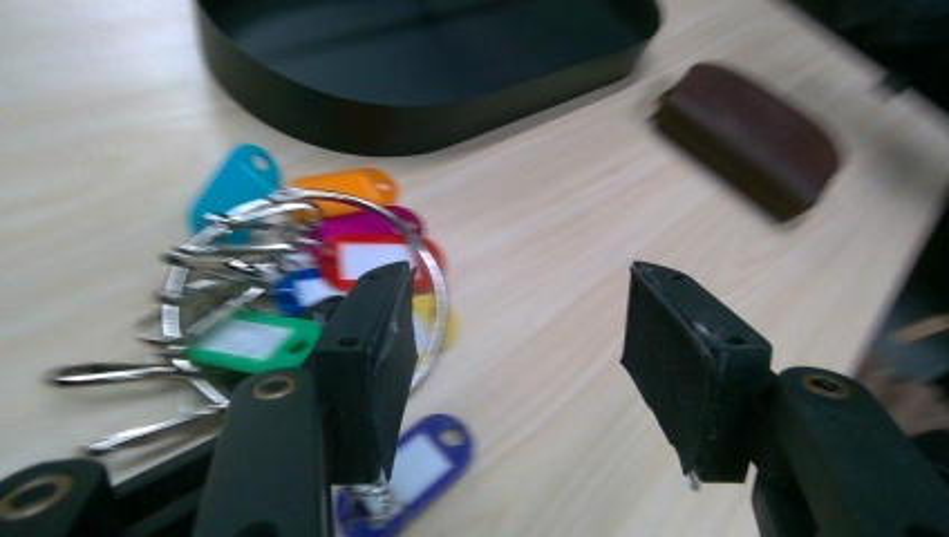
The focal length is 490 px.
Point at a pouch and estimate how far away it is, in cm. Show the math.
Position in the image: (748, 135)
Opposite edges: (677, 83), (822, 192)
Apparent size = sqrt((822 - 677)^2 + (192 - 83)^2) = 181 px
Physical size: about 10.0 cm
Distance from the camera = focal length * physical size / apparent size = 490 * 10.0 / 181 = 27.1 cm
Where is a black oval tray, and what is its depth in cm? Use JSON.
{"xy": [428, 115], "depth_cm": 20.5}
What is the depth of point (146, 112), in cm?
19.3
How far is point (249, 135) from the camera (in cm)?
20.2
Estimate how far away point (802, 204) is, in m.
0.26
